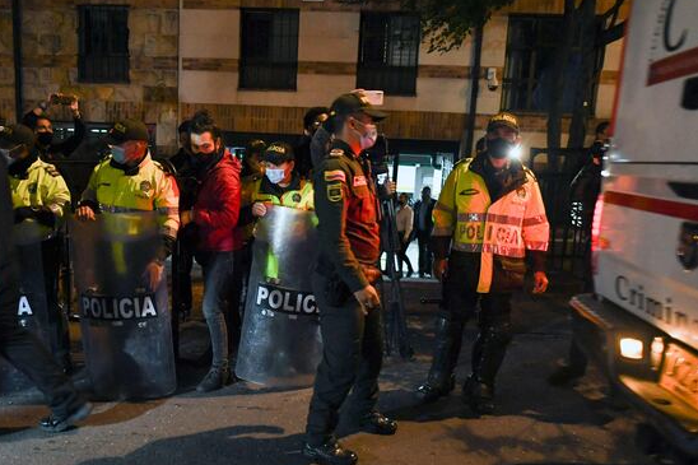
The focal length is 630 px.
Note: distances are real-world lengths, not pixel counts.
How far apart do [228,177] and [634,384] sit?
2.99 m

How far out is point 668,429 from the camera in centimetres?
270

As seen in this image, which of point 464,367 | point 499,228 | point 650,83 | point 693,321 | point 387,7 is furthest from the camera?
point 387,7

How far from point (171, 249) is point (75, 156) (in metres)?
9.51

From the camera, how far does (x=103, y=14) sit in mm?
12744

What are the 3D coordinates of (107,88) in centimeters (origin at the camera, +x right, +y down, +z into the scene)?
(-494, -294, 1275)

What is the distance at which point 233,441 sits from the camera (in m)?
3.81

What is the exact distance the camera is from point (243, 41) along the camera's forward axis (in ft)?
41.8

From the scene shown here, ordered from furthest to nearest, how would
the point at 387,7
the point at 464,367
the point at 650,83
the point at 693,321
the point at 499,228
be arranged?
the point at 387,7, the point at 464,367, the point at 499,228, the point at 650,83, the point at 693,321

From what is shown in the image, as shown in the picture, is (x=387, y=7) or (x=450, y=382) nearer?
(x=450, y=382)

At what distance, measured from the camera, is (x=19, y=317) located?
4308 millimetres

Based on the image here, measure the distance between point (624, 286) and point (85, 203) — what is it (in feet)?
11.7

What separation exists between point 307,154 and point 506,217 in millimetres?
2029

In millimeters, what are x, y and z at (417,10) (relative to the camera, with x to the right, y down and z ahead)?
(1212, -3979, 11516)

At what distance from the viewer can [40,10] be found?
41.4 ft

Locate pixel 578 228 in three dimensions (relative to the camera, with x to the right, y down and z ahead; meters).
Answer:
(2.96, -0.05, 8.33)

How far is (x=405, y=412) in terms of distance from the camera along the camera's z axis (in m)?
4.36

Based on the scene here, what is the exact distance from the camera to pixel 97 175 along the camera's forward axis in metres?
4.56

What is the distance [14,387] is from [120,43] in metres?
10.0

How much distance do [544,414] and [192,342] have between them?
311cm

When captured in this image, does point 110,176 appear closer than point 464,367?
Yes

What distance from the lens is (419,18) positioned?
11586mm

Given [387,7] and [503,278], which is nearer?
[503,278]
